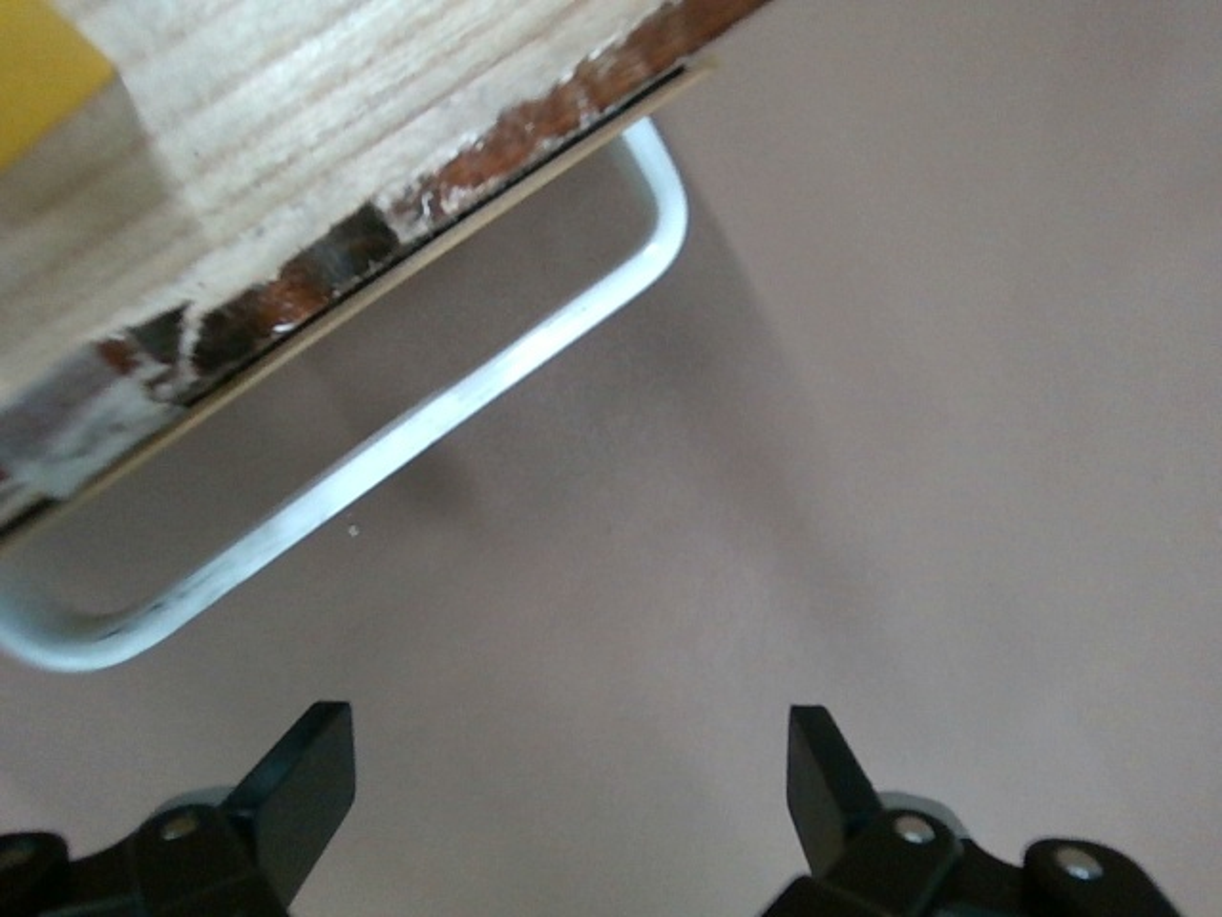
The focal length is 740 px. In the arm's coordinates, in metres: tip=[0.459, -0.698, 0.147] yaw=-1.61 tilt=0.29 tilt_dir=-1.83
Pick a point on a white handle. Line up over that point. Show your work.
White handle: at (125, 635)
Spot straight below the gripper: (491, 565)
Error right in the picture: about -0.090 m
Error up in the picture: about 0.029 m (measured parallel to the ground, though from here the point appears below the landing spot)
Picture right, in the arm's axes = (cos(yaw), sin(yaw)) = (cos(-1.61), sin(-1.61)) = (-0.039, -0.999)
Picture up, in the arm's axes = (-sin(yaw), cos(yaw)) = (0.999, -0.039)
Move = error right * picture right + error up * picture up = -0.090 * (-0.039, -0.999) + 0.029 * (0.999, -0.039) = (0.032, 0.089) m
New position = tip + move = (0.459, -0.698) + (0.032, 0.089) = (0.491, -0.609) m
Distance to move = sqrt(0.032^2 + 0.089^2) = 0.095 m
Already lined up (within 0.02 m)? 0.095 >= 0.02, so no
